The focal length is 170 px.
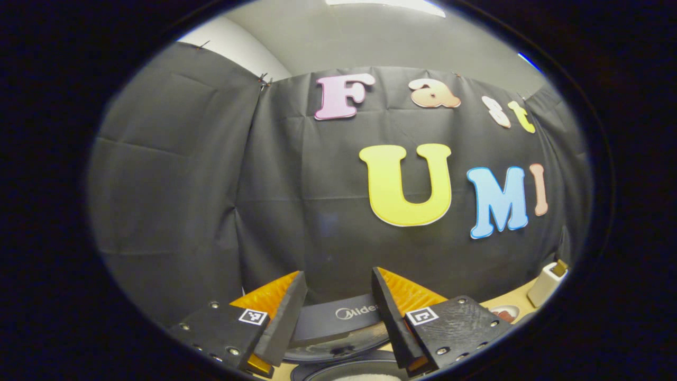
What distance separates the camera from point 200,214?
0.475m

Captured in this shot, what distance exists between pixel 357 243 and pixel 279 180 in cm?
41.1

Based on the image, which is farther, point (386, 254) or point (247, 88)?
point (247, 88)

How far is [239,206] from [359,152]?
0.571m

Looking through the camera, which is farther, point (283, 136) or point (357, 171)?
point (283, 136)

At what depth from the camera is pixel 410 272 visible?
51.1 cm

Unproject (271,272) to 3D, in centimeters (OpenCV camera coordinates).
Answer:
(-27.9, 37.9, 60.2)

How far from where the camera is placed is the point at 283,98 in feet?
2.496

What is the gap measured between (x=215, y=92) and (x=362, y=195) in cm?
88.0

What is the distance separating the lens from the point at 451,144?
0.542m

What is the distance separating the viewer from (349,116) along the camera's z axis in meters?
0.660

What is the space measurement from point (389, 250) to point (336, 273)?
0.704 ft

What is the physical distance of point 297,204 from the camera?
0.627 meters

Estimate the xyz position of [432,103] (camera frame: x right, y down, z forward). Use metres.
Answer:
(0.444, -0.478, 0.590)

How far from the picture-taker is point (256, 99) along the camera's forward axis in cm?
78.3

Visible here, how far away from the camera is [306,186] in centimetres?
63.3

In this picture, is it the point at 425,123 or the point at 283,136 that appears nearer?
the point at 425,123

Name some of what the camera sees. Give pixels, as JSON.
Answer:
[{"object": "raised lid", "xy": [338, 317]}]
